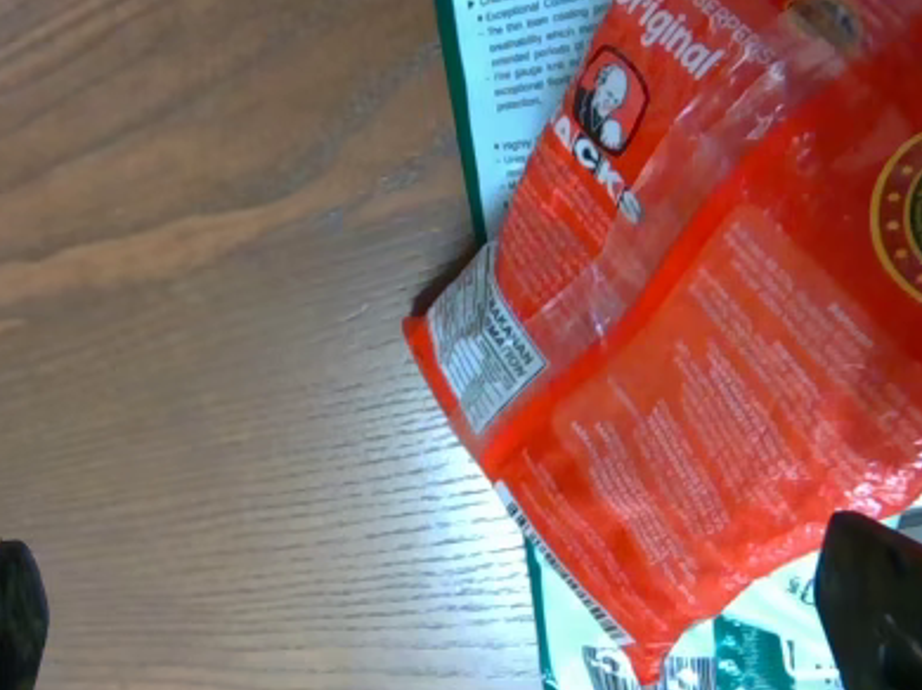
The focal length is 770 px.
* **the white barcode label located at (490, 355) horizontal side vs hand:** Right
* **gripper advance to level with the white barcode label located at (490, 355):** 7.6 cm
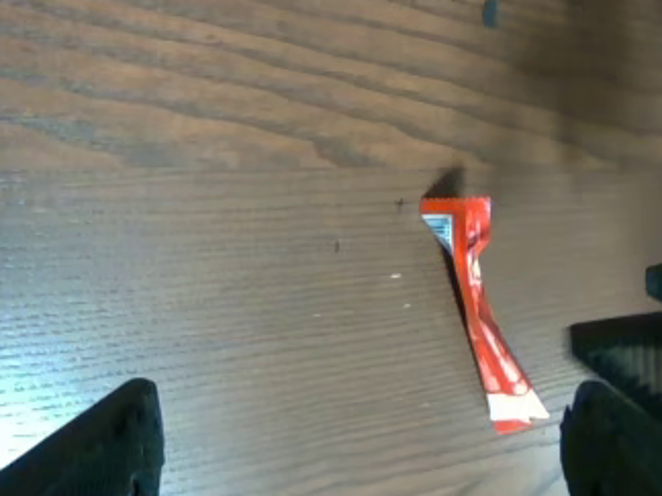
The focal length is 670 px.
* **the red stick sachet located at (456, 215) horizontal side vs hand:** Right
* **gripper advance to level with the red stick sachet located at (456, 215):** 21.6 cm
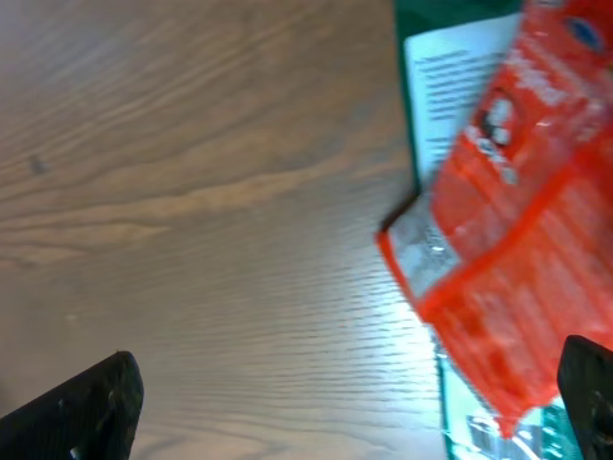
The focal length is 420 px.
* **the white barcode label located at (427, 260) horizontal side vs hand:** Right
* **gripper advance to level with the white barcode label located at (427, 260):** 7.3 cm
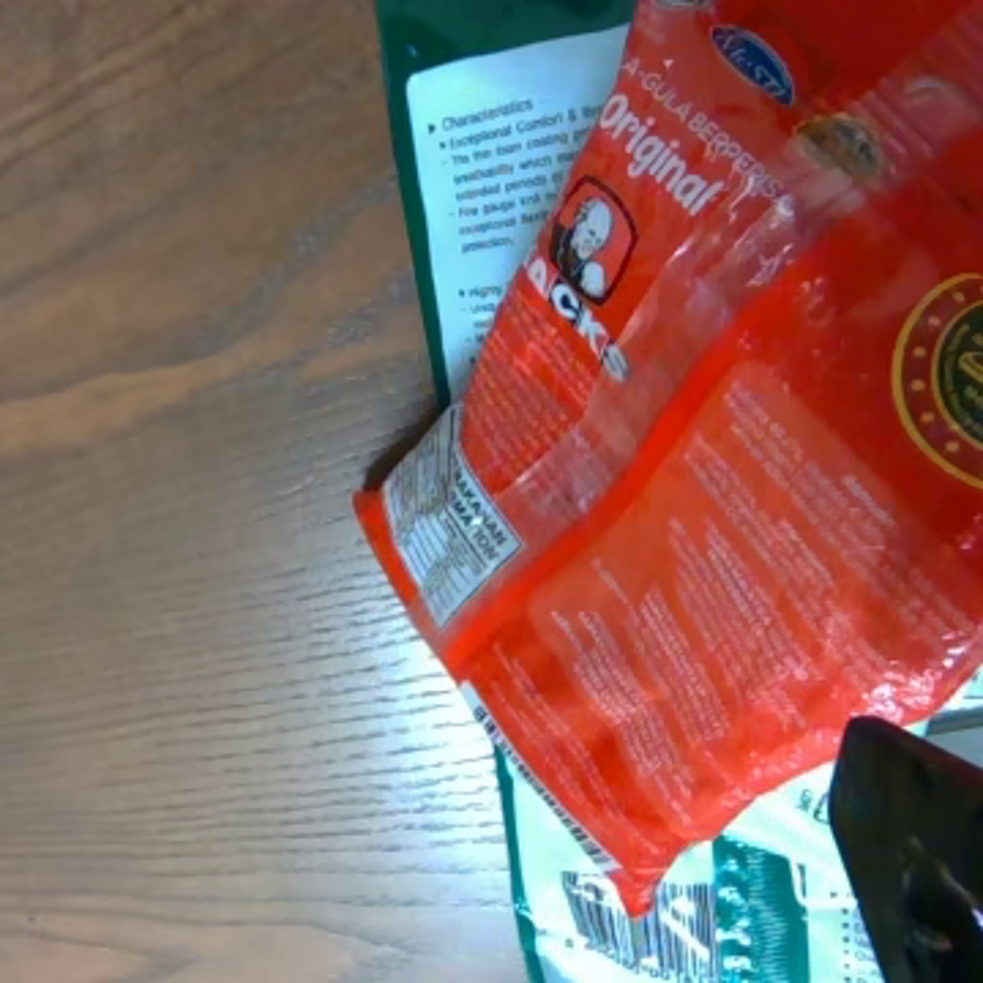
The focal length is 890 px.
* **the white barcode label located at (454, 533) horizontal side vs hand:** Right
* **gripper advance to level with the white barcode label located at (454, 533):** 7.5 cm
